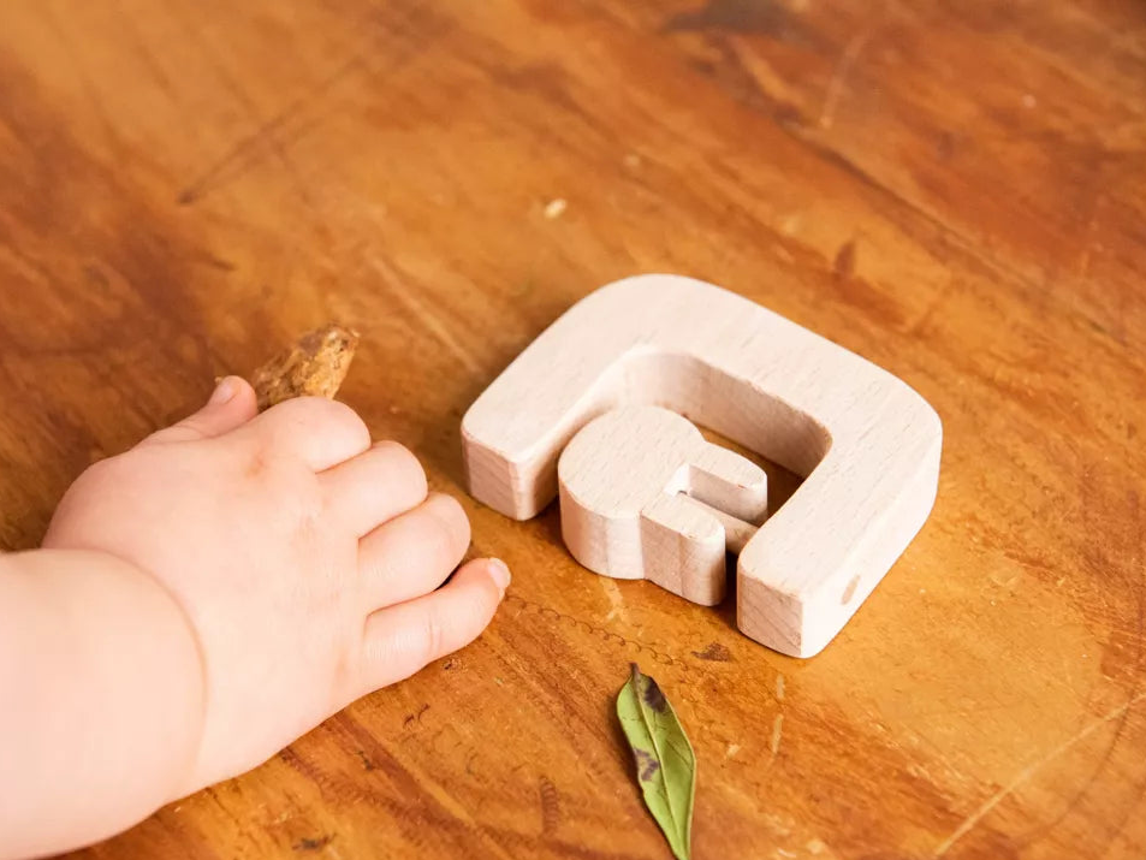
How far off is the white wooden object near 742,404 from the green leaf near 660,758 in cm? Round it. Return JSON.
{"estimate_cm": 7}

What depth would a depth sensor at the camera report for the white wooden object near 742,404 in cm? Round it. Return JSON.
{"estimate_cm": 41}

